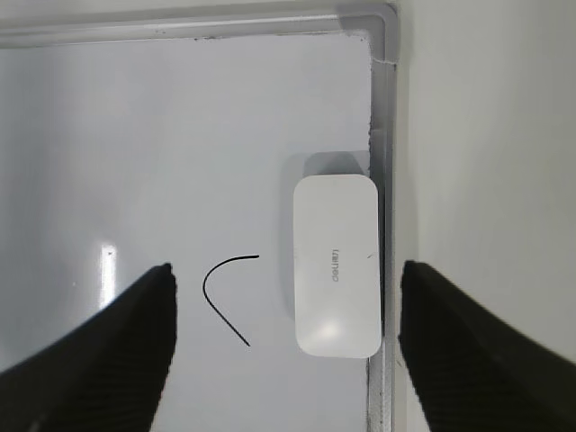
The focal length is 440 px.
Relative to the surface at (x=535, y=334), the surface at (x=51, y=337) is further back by 6 cm.
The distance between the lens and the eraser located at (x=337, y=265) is 34 cm.
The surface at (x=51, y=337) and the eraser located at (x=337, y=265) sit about 26 cm from each other.
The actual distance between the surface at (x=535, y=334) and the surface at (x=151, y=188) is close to 32 cm.
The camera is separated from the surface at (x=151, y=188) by 37 cm.
